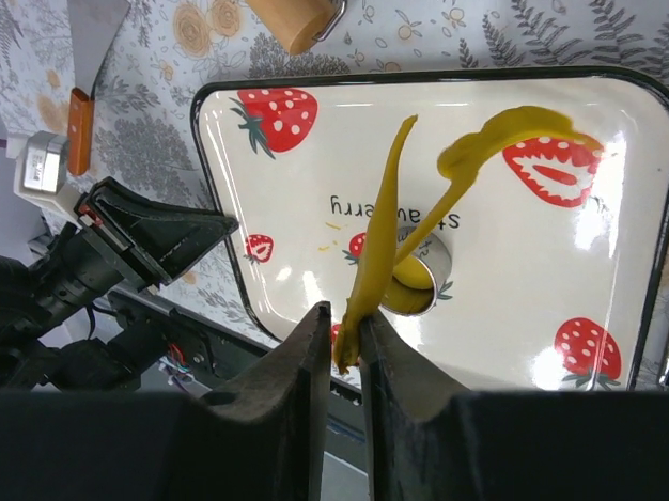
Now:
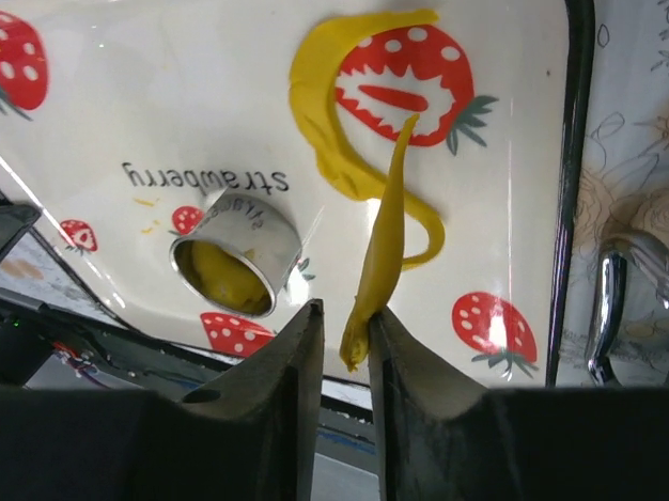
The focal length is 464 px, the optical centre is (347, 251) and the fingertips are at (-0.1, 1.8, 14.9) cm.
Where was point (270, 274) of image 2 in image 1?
[436, 283]
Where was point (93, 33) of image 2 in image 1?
[358, 112]
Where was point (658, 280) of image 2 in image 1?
out of view
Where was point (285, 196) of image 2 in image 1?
[453, 232]
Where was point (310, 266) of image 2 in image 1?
[451, 288]
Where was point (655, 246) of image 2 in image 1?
out of view
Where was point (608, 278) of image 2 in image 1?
out of view
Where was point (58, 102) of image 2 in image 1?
[303, 149]
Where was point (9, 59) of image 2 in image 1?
[284, 119]
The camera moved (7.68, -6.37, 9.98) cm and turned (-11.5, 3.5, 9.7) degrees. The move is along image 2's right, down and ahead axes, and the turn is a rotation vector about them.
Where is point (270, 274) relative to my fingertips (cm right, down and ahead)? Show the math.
Match in image 1: (436, 283)
Lens distortion: small
Corrected for the turn = (436, 283) rotated by (11.5, -3.5, -9.7) degrees = (404, 177)
Disparity in x = 404 - 270 = 134 px
Pixels from centre = 404 - 347 = 57 px
Depth = (focal length × move right - pixels from centre × move ahead) / disparity = (464 × 7.68 - 57 × 9.98) / 134 = (3563.52 - 568.86) / 134 = 2994.66 / 134 = 22.3 cm
Right of the camera = (x - centre x) × depth / focal length = (270 - 347) × 22.3 / 464 = -3.7 cm
Down from the camera = (y - centre y) × depth / focal length = (274 - 251) × 22.3 / 464 = 1.1 cm
Offset = (right, down, depth) - fingertips = (-3.7, 1.1, 22.3) - (-0.1, 1.8, 14.9) = (-3.6, -0.7, 7.4) cm
Would closing now pinch that exact spot? no
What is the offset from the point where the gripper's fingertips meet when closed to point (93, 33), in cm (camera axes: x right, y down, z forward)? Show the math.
Match in image 1: (358, 112)
Lens distortion: small
Corrected for the turn = (358, 112) rotated by (11.5, -3.5, -9.7) degrees = (295, 5)
Disparity in x = 295 - 93 = 202 px
Pixels from centre = 295 - 347 = -52 px
Depth = (focal length × move right - pixels from centre × move ahead) / disparity = (464 × 7.68 - (-52) × 9.98) / 202 = (3563.52 - (-518.96)) / 202 = 4082.48 / 202 = 20.2 cm
Right of the camera ≈ -11.2 cm
Down from the camera ≈ -9.6 cm
Offset = (right, down, depth) - fingertips = (-11.2, -9.6, 20.2) - (-0.1, 1.8, 14.9) = (-11.1, -11.4, 5.3) cm
Would closing now pinch that exact spot? no
